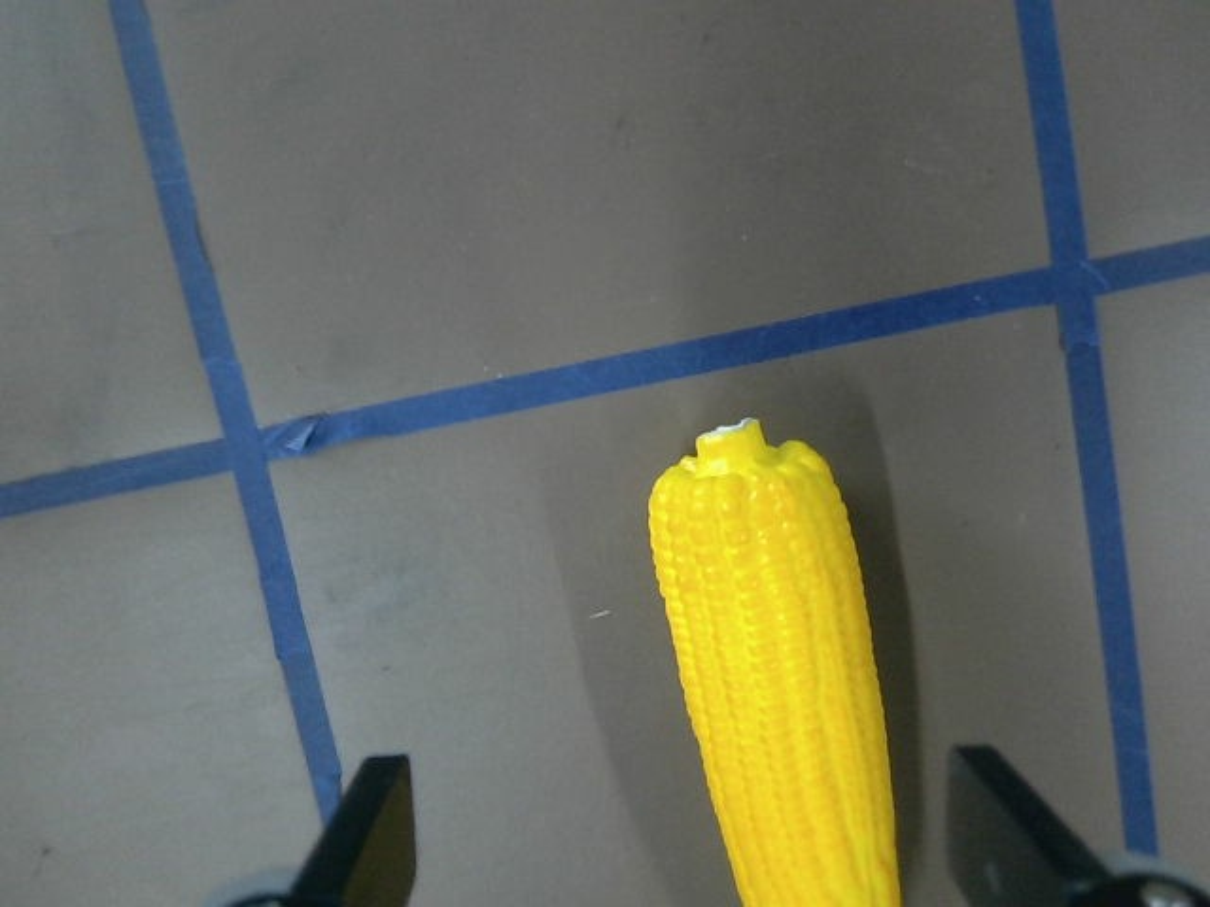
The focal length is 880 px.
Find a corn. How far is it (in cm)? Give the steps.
Pixel: (759, 575)
Opposite edges: (685, 690), (873, 652)
Size in the image = √((873 − 685)² + (690 − 652)²) = 192 px
Physical size ≈ 4.8 cm
Distance = focal length × physical size ÷ size in the image = 880 × 4.8 ÷ 192 = 22.0 cm
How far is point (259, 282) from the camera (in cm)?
24.3
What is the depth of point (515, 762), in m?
0.263
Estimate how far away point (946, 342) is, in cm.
24.3
